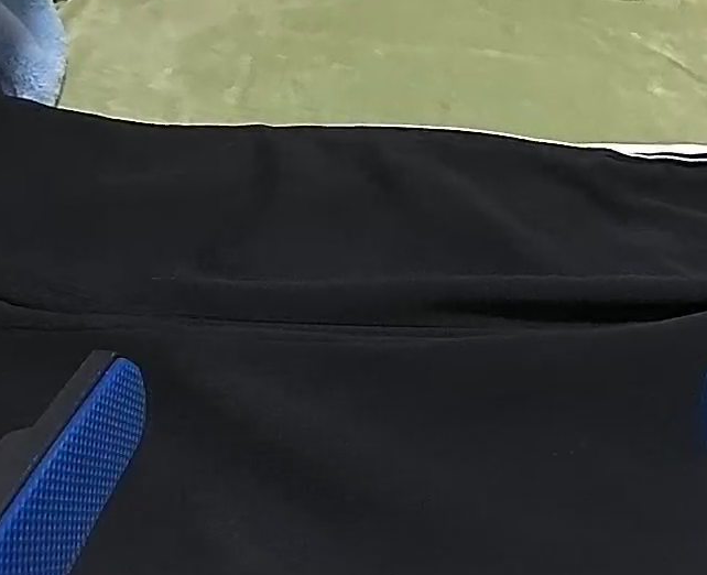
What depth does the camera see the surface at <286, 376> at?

roughly 41.6 cm

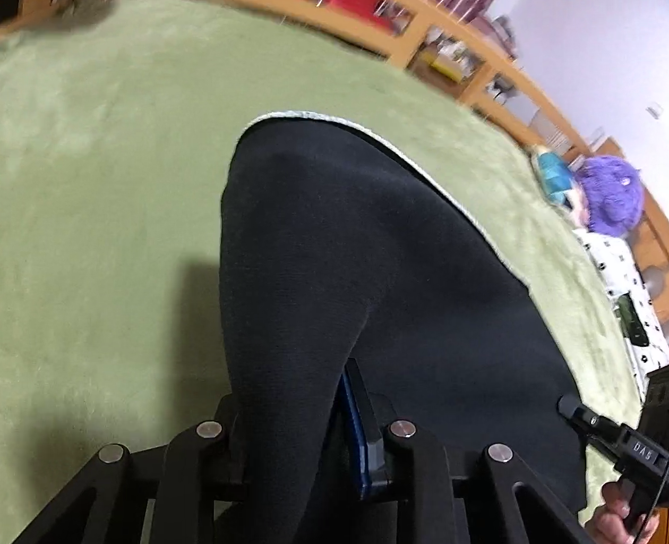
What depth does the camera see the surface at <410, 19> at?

roughly 68.0 cm

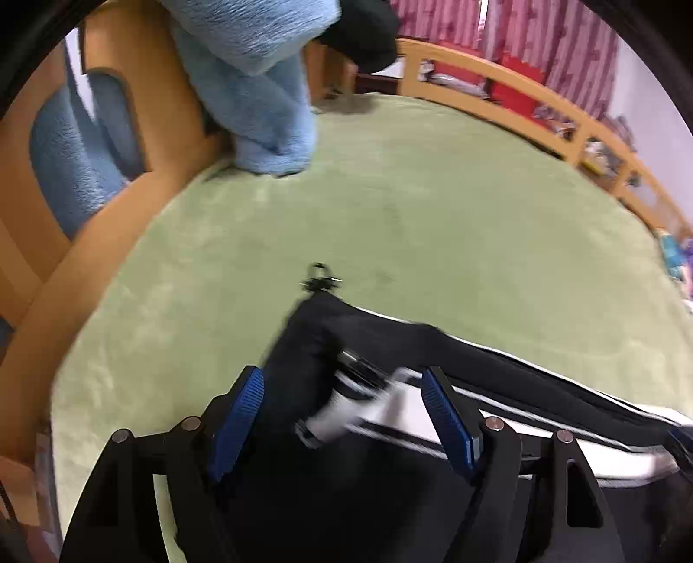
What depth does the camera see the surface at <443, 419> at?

roughly 8.4 cm

